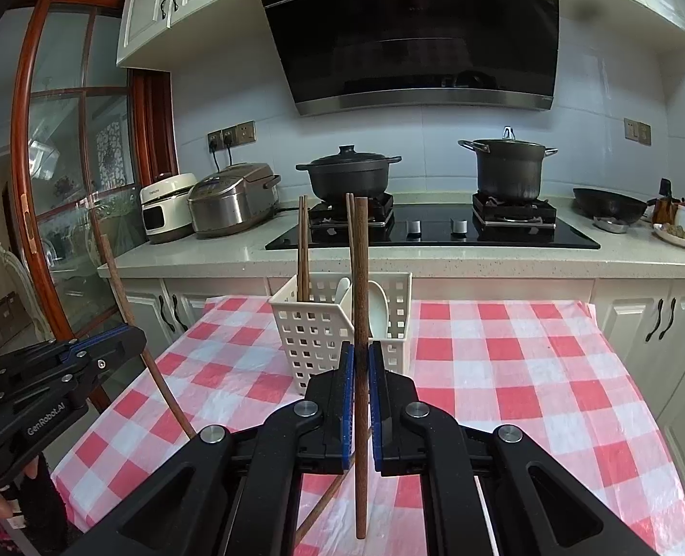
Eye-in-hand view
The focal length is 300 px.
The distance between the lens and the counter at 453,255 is 528 millimeters.
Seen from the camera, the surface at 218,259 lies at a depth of 681 millimeters.
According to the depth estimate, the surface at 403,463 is 65 millimeters from the camera.
